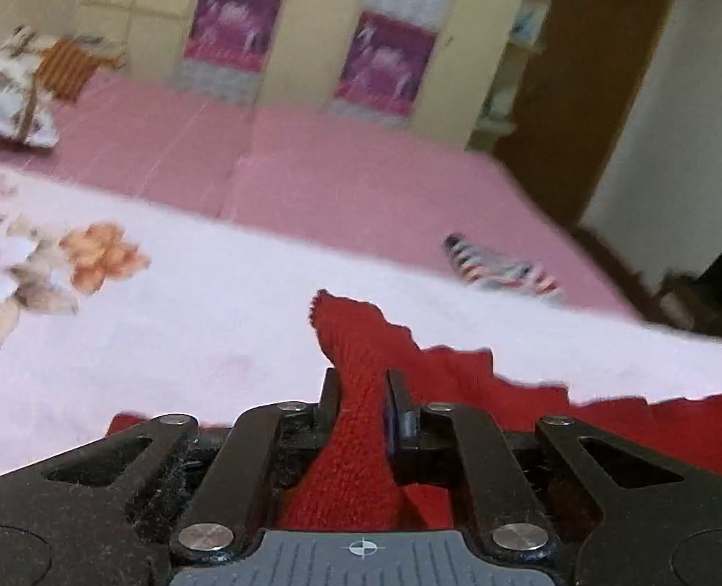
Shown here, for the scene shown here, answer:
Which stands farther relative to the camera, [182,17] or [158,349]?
[182,17]

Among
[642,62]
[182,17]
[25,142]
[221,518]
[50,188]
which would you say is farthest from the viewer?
[642,62]

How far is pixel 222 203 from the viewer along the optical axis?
3.730 feet

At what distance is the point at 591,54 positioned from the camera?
2814mm

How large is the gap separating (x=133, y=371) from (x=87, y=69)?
68.21 inches

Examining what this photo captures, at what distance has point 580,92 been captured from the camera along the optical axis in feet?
9.643

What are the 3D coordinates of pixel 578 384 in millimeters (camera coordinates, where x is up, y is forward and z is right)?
(-74, 398, 171)

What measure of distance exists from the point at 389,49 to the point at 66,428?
2434mm

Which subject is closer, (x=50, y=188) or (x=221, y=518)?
(x=221, y=518)

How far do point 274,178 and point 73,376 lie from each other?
1.038m

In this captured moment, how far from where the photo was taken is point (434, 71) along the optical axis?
241.3 cm

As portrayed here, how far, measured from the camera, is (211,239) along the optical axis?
1.355ft

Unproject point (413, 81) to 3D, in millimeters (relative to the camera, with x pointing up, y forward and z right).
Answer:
(1006, 2426, 249)

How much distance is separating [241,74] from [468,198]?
1.373m

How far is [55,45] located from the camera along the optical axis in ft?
4.802

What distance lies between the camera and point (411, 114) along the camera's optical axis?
251.5 cm

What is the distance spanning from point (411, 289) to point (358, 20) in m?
2.175

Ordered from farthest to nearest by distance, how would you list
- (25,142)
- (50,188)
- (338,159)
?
(338,159) → (25,142) → (50,188)

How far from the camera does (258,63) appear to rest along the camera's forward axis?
2284 mm

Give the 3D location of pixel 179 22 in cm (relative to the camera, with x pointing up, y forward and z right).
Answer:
(121.1, 212.2, -82.9)

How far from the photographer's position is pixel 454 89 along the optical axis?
246.9 cm

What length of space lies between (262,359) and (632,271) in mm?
3263

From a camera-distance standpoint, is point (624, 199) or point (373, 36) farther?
point (624, 199)
